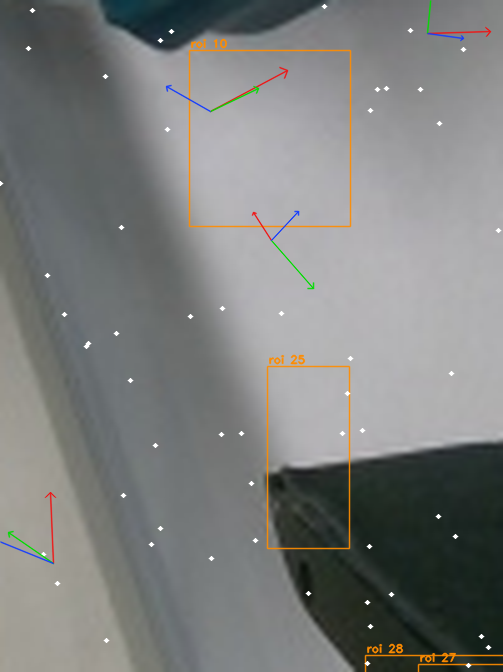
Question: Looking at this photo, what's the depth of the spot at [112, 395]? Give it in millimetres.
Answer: The camera is separated from the spot at [112, 395] by 271 mm.

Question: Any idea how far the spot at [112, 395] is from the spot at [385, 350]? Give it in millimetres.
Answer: The actual distance between the spot at [112, 395] and the spot at [385, 350] is close to 75 mm.

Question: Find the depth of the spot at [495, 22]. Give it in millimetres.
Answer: From the viewpoint of this photo, the spot at [495, 22] is 212 mm away.

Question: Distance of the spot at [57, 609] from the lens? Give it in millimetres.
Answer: Measured from the camera, the spot at [57, 609] is 262 mm away.

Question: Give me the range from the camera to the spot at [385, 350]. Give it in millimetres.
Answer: The spot at [385, 350] has a depth from the camera of 229 mm.

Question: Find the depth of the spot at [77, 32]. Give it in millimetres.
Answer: The range from the camera to the spot at [77, 32] is 276 mm.

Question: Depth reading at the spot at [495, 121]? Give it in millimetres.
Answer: The camera sees the spot at [495, 121] at a depth of 213 mm.

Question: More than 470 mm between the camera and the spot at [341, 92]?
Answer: No

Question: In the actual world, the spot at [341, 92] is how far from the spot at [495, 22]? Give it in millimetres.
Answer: The spot at [495, 22] lies at a distance from the spot at [341, 92] of about 39 mm.

